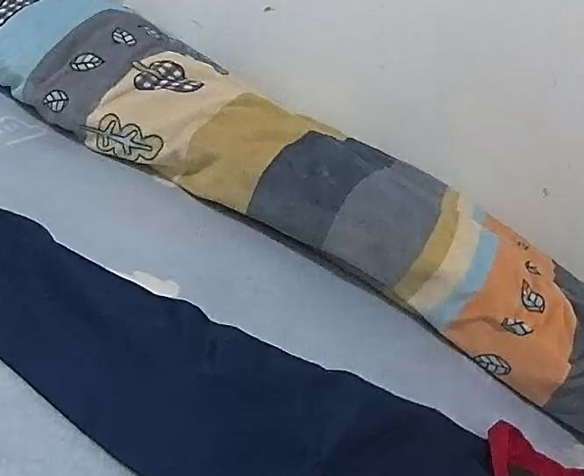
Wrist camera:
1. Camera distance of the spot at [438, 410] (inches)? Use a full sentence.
Measured from the camera, the spot at [438, 410] is 22.4 inches away.
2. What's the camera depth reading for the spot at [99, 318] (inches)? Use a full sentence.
The picture puts the spot at [99, 318] at a depth of 18.1 inches.
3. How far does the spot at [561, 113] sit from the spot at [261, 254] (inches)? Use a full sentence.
The distance of the spot at [261, 254] from the spot at [561, 113] is about 30.5 inches.
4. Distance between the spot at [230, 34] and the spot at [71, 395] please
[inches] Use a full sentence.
The distance separating the spot at [230, 34] and the spot at [71, 395] is roughly 40.8 inches.
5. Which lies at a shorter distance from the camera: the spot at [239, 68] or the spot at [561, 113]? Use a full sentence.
Between the spot at [239, 68] and the spot at [561, 113], the one closer to the camera is the spot at [561, 113].
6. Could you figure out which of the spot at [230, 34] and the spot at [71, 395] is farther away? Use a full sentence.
Between the spot at [230, 34] and the spot at [71, 395], the greater distance from the camera belongs to the spot at [230, 34].
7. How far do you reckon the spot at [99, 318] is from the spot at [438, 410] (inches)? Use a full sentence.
The straight-line distance between the spot at [99, 318] and the spot at [438, 410] is 14.8 inches.
